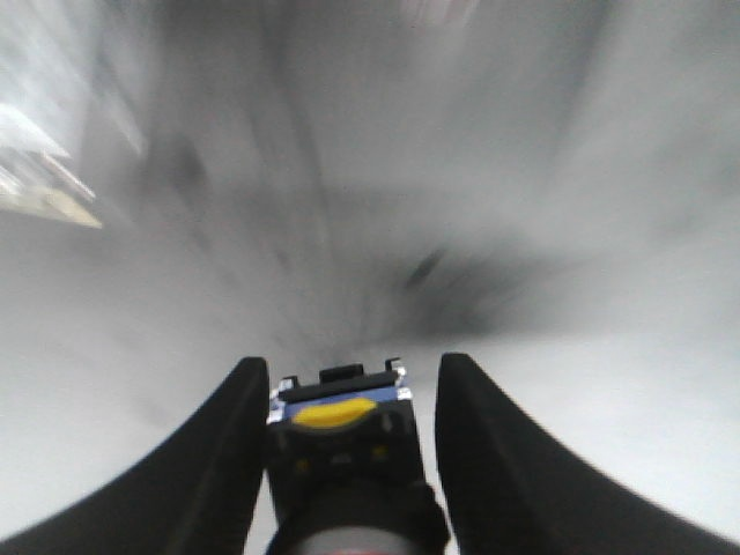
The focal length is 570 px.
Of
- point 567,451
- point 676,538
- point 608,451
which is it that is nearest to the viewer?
point 676,538

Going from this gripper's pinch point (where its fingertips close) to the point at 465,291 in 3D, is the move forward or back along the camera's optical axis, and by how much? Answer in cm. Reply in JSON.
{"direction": "forward", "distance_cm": 6.0}

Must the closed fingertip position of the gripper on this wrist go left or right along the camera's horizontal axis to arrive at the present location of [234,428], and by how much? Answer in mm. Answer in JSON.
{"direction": "left", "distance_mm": 19}

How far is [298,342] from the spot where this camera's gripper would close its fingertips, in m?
0.065

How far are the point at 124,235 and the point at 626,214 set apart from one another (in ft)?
0.521

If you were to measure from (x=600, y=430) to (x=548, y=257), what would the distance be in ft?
0.181

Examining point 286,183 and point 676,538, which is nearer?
point 676,538

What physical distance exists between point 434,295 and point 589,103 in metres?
0.076

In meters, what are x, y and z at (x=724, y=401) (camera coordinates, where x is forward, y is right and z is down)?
(0.174, 0.111, 0.045)

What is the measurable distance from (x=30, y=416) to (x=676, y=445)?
0.667 feet

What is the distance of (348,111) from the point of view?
0.602 feet

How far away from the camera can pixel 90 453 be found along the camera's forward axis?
18.7 cm

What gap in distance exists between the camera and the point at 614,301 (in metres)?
0.177

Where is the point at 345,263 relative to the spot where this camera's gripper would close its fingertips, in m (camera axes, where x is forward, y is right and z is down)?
(0.062, -0.004, -0.027)

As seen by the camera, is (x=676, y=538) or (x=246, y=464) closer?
(x=676, y=538)

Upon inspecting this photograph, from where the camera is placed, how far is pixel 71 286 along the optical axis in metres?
0.188

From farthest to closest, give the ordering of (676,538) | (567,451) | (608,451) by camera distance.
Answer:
(608,451), (567,451), (676,538)

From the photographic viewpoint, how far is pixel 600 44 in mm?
178

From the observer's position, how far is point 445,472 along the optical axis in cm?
11.1

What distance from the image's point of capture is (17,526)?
0.188 metres

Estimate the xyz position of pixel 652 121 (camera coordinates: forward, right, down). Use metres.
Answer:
(0.177, 0.091, -0.040)

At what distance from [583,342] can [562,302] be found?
0.045 ft

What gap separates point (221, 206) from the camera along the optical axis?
0.186 metres

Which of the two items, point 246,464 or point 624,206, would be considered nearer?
point 246,464

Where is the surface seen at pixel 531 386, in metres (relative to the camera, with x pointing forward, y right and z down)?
(0.178, 0.054, 0.041)

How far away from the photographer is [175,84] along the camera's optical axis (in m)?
0.188

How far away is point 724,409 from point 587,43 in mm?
119
